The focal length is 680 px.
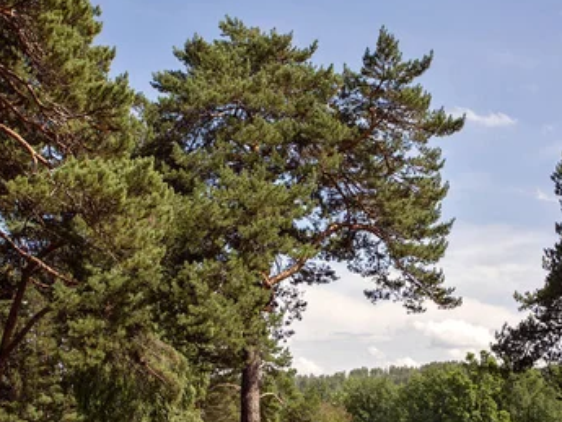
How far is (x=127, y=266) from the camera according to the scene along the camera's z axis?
18015 mm

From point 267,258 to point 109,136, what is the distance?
7.85 m

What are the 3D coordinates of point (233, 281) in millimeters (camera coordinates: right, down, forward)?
(-1645, 2442, 23375)

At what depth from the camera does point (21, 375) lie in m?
38.8

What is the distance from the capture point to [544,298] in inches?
1024

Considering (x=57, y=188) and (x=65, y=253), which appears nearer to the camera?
(x=57, y=188)

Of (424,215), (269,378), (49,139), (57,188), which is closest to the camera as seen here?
(57,188)

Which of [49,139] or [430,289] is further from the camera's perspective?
[430,289]

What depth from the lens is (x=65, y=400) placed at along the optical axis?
56.8 metres

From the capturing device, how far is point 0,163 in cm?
2165

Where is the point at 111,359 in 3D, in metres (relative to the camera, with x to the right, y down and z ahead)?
(-5.88, 5.15, 23.21)

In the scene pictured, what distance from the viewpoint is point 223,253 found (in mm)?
25135

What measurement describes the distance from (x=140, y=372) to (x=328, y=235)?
32.7 ft

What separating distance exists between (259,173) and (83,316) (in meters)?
8.28

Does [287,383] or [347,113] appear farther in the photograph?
[287,383]

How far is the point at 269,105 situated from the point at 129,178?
10894mm

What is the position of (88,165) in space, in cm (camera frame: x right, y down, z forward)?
(-447, -105, 1580)

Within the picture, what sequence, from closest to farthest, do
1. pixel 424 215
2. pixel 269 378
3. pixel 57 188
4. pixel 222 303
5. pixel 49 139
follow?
pixel 57 188 < pixel 49 139 < pixel 222 303 < pixel 424 215 < pixel 269 378

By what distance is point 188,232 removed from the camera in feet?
78.0

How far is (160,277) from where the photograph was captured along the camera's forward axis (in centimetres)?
2321

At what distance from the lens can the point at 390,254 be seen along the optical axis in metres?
28.6

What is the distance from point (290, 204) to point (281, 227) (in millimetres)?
1009

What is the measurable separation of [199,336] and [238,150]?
802 cm
